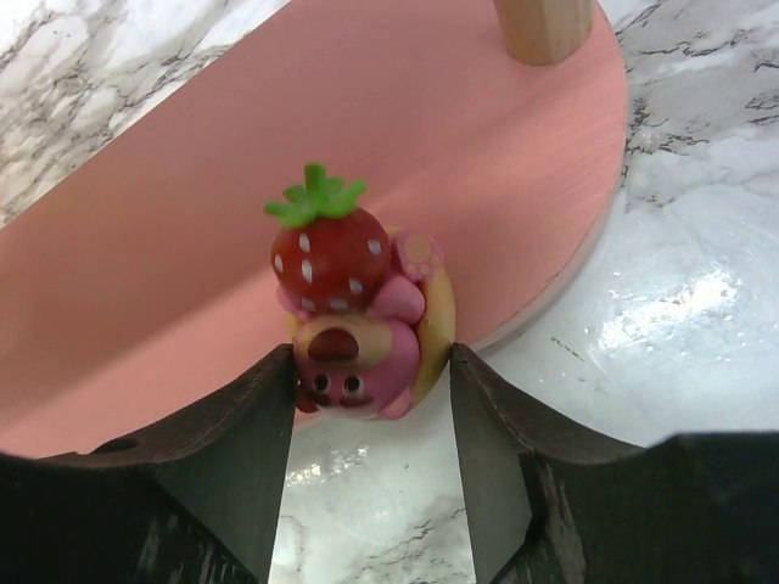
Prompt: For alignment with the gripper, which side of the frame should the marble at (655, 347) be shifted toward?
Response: Left

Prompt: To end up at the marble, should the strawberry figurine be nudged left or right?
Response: Right

